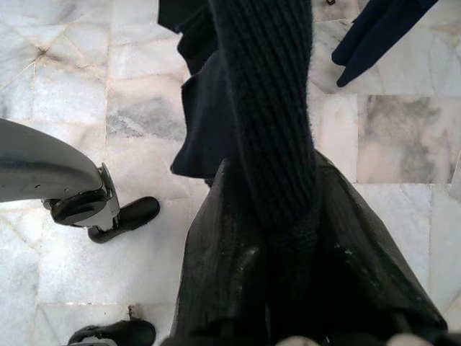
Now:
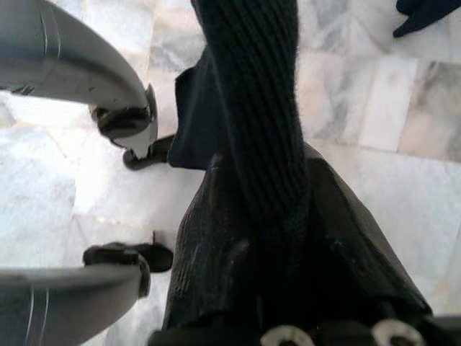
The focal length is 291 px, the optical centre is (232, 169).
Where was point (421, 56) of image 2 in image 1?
[358, 92]
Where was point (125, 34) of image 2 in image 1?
[79, 108]
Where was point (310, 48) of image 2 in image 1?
hidden
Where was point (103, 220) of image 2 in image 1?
[72, 304]
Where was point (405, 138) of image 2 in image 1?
[362, 168]
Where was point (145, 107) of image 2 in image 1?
[100, 188]
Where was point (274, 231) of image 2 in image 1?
on the gripper
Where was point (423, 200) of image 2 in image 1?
[391, 224]
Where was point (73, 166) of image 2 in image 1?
[34, 249]
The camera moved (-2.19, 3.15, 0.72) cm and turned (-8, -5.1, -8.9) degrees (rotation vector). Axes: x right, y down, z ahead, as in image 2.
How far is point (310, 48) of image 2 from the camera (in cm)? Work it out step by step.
Same point in image 1: hidden, so can't triangulate
Estimated depth ~ 86.9 cm
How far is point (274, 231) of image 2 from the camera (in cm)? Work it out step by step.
Same point in image 1: it moves with the camera, so can't triangulate
Estimated depth ~ 6.0 cm
